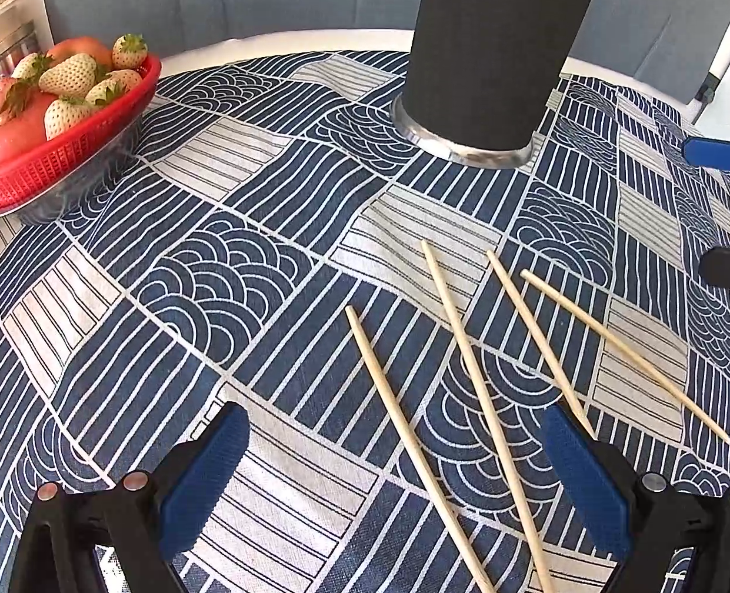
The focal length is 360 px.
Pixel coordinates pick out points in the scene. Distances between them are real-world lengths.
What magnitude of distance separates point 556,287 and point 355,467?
0.142m

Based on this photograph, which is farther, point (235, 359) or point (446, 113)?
point (446, 113)

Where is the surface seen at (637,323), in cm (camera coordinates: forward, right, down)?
(17.4, 16.4, 1.6)

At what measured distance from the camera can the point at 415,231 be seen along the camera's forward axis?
19.4 cm

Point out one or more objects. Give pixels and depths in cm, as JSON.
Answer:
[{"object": "black sleeve", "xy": [497, 50], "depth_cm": 16.4}]

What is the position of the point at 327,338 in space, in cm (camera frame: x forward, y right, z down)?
(15.7, -1.7, 1.8)

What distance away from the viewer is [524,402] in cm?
14.7

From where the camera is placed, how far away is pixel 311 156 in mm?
218

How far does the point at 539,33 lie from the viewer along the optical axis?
14.9 centimetres

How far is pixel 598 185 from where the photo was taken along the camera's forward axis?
0.241 m

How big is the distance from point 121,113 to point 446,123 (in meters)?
0.206

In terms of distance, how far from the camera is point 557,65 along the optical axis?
0.575ft

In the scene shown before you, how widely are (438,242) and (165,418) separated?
0.525 ft

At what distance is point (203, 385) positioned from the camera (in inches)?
5.53

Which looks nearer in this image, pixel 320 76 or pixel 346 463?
pixel 346 463

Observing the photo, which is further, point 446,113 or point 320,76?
point 320,76

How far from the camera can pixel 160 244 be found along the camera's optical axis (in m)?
0.176

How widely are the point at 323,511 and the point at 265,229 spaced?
0.459ft
